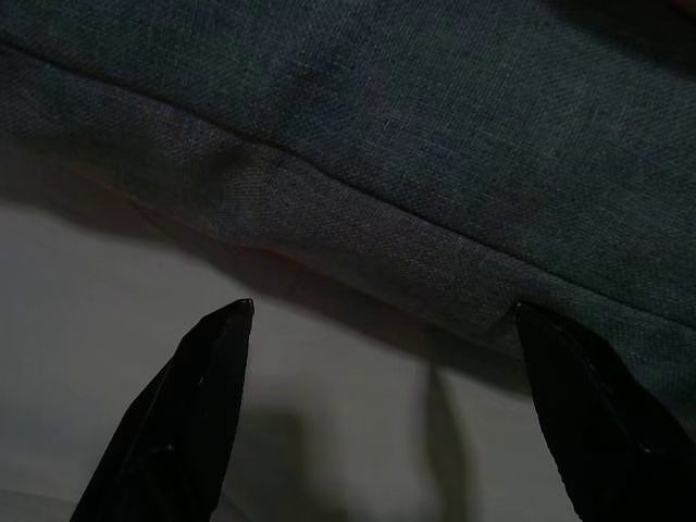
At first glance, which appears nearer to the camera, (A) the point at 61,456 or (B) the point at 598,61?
(B) the point at 598,61

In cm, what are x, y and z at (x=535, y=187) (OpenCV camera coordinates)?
(4.0, -1.5, 9.3)

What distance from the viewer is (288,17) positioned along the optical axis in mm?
89

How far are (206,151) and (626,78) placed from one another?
93mm

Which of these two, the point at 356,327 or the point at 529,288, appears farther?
the point at 356,327

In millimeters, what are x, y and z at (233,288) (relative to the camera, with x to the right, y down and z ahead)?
(-46, 13, 179)

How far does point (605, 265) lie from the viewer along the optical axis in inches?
3.86

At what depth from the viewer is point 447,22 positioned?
8.8cm

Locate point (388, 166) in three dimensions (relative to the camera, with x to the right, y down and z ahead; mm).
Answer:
(9, -20, 97)

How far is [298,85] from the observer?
0.305 ft

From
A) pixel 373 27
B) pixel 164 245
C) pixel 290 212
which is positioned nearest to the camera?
pixel 373 27

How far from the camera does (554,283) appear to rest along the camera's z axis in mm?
100

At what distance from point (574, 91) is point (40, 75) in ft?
0.39

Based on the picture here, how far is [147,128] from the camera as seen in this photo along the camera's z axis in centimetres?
10.1

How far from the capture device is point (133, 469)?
6.3 cm

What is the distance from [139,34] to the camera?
3.64 inches

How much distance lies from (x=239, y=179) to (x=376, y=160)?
0.114 feet

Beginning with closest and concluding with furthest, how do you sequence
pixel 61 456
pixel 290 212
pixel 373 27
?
pixel 373 27
pixel 290 212
pixel 61 456

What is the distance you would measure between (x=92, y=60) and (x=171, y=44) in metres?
0.02

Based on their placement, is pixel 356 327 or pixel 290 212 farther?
pixel 356 327

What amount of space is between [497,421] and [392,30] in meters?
0.13

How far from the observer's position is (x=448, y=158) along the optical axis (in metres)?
0.09

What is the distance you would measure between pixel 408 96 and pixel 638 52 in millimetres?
50
